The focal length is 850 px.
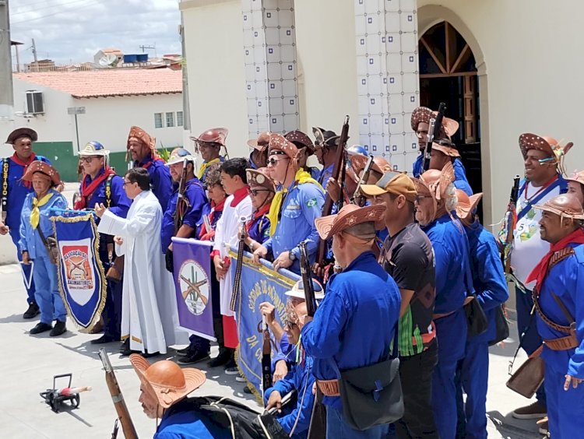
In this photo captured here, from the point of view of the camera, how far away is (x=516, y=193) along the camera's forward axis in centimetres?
670

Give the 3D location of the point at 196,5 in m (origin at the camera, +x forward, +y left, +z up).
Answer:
(13.52, 1.51, 3.39)

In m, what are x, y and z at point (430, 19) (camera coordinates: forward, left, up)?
(9.95, -1.62, 2.34)

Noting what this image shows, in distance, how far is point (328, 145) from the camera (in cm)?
775

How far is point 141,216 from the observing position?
802cm

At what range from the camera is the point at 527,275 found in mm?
6039

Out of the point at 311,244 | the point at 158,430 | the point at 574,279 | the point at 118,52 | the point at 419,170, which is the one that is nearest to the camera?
the point at 158,430

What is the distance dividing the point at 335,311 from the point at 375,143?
4366mm

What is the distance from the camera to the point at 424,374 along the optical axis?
192 inches

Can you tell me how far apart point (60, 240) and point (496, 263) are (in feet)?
15.9

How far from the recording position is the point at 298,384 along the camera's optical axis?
464cm

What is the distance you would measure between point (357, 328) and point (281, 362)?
90 centimetres

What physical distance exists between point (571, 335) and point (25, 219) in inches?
257

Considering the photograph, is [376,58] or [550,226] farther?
[376,58]

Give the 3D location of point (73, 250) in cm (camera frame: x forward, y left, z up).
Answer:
(862, 221, -31)

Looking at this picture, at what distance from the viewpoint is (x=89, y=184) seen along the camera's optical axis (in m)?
8.85

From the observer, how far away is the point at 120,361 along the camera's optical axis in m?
8.18

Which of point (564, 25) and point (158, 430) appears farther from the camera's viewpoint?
point (564, 25)

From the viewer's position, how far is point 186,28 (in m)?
13.9

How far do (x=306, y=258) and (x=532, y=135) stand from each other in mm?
2513

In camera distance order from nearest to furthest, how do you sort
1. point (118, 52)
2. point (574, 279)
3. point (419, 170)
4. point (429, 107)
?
point (574, 279), point (419, 170), point (429, 107), point (118, 52)

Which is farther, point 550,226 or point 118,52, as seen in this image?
point 118,52

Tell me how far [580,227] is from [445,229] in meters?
0.77
